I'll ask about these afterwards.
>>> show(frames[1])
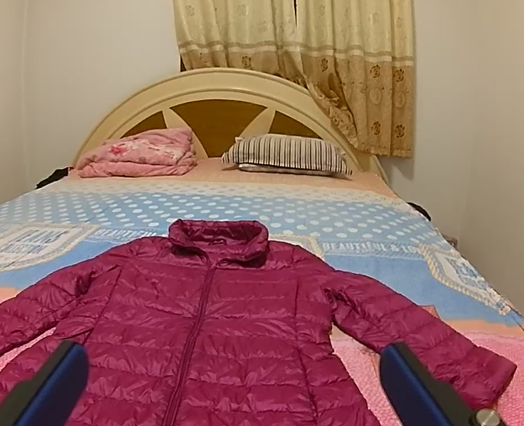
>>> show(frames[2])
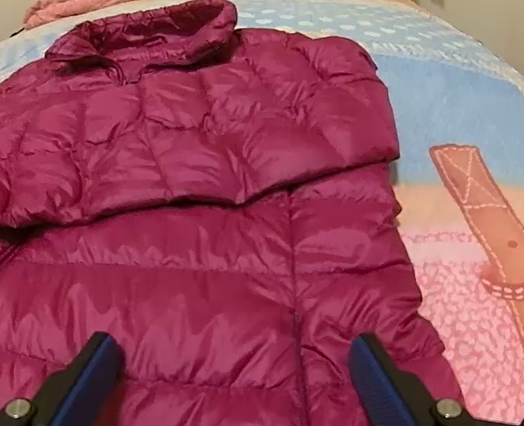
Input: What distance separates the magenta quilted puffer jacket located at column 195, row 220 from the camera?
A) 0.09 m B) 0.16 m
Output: B)
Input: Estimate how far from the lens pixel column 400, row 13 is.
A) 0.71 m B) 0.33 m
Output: A)
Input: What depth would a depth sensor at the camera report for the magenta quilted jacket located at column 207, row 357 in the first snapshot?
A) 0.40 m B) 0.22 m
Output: A)
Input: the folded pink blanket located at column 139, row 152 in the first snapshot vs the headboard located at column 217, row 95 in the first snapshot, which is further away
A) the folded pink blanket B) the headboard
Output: B)
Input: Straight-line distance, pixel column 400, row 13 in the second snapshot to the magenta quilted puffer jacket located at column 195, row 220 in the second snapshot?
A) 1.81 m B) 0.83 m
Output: B)
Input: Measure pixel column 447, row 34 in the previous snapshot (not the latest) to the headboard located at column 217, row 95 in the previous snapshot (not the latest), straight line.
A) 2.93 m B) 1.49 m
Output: B)
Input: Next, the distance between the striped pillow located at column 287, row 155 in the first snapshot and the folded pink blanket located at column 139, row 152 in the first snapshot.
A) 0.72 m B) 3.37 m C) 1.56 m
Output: A)
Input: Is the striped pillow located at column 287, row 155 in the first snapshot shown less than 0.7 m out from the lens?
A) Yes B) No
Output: B)
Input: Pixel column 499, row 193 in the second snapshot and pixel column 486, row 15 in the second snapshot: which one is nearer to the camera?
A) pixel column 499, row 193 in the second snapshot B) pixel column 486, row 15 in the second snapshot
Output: A)
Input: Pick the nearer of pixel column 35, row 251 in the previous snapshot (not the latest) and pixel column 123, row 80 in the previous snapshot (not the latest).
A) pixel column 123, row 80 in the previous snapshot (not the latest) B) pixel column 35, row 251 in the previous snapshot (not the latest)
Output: B)
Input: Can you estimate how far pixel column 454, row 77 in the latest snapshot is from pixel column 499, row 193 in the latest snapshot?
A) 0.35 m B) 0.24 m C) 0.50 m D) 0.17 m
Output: B)
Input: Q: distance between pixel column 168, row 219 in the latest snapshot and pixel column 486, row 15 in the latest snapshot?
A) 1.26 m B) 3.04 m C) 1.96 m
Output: C)
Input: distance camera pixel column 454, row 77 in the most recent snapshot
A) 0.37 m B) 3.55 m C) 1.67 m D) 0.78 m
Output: A)
